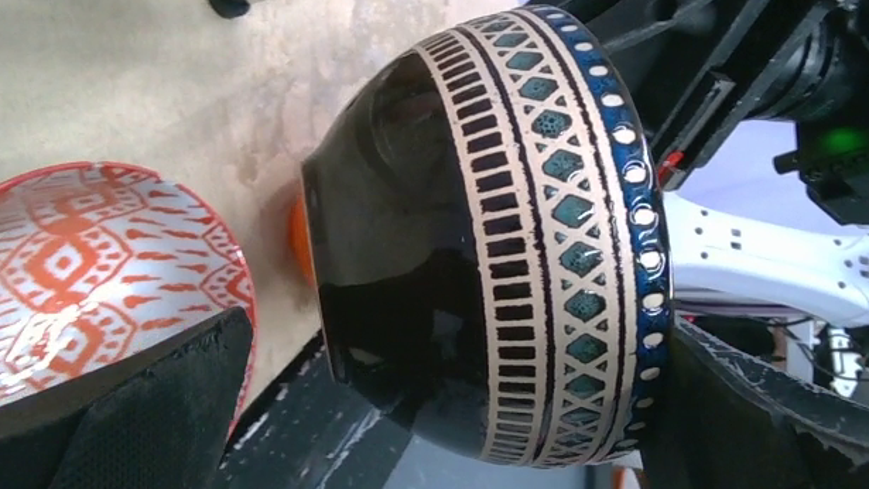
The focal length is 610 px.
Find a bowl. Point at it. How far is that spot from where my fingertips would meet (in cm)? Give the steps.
Where the fingertips would meet: at (443, 315), depth ≈ 14.8 cm
Bowl: at (485, 255), depth ≈ 10.9 cm
Ahead = object depth − fingertip depth = 10.9 − 14.8 = -3.9 cm
Right of the fingertips ≈ 0.9 cm
Down from the fingertips ≈ -1.7 cm
Distance = √(ahead² + right² + down²) = √((-3.9)² + 0.9² + (-1.7)²) = 4.3 cm
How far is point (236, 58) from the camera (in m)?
0.30
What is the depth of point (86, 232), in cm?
21.4
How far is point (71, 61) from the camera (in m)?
0.23
